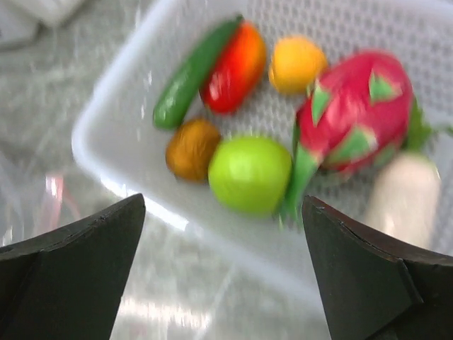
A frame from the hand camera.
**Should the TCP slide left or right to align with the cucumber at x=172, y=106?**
Hmm, left.

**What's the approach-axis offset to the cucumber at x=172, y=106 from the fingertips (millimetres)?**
The cucumber at x=172, y=106: 146 mm.

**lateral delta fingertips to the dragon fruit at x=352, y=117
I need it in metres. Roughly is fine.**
Looks like 0.10 m to the right.

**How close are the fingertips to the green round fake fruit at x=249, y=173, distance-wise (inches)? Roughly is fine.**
Roughly 3 in.

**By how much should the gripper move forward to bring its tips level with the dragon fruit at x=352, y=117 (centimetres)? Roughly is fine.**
9 cm forward.

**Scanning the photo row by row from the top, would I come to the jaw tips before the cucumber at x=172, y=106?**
No.

